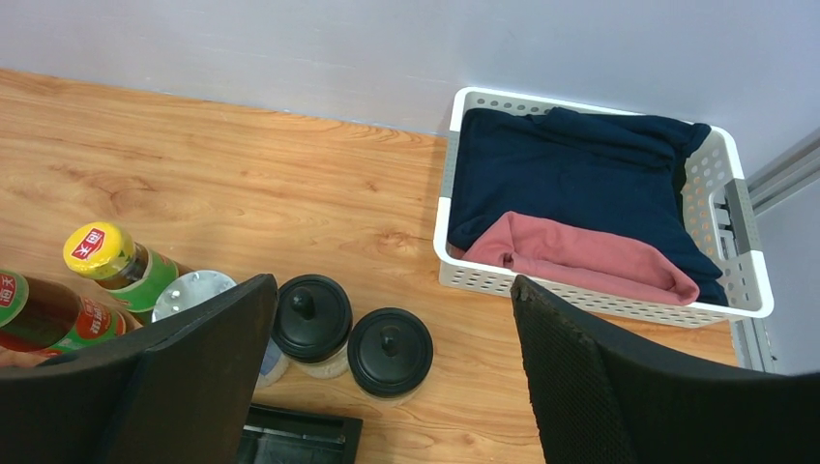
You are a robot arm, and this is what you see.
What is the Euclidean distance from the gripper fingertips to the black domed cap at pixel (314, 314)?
roughly 16.5 centimetres
